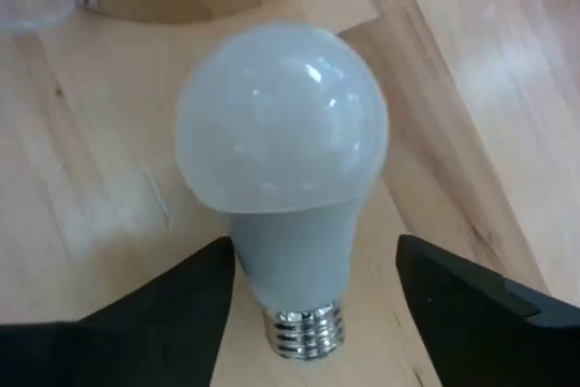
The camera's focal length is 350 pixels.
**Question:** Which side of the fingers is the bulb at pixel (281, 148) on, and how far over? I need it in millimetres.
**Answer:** left 13

